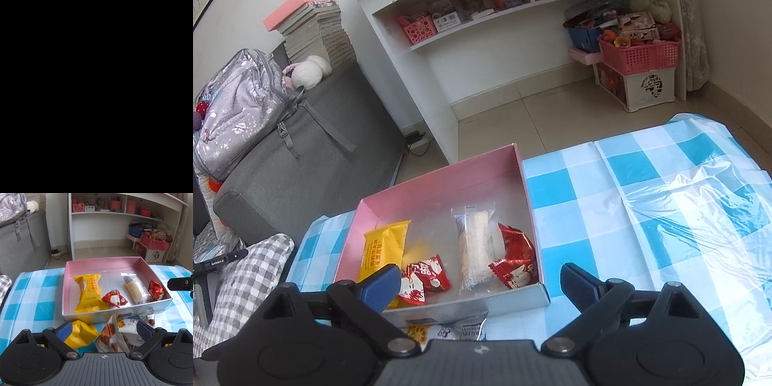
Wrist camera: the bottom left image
[request] What's the range from the camera to the surface at (x=129, y=202)? A rough figure will do. Tell me briefly.
[reply] Its depth is about 77 centimeters.
[request] Which lies at the greater depth: the surface at (x=69, y=273) or the yellow packet seen at (x=88, y=292)? Tell me briefly.
[reply] That's the surface at (x=69, y=273).
[request] I need to know: is the small red sweet seen at (x=114, y=299) nearer the camera than the surface at (x=122, y=285) is? Write 1 for yes and 0 for no.
[reply] 1
[request] The yellow packet seen at (x=88, y=292) to the small red sweet seen at (x=114, y=299), how far? A rough figure will do. Tell me briefly.
[reply] That's roughly 6 centimeters.
[request] More than 20 centimeters between the camera and the red packet seen at (x=155, y=290)? Write 1 for yes and 0 for no.
[reply] 1
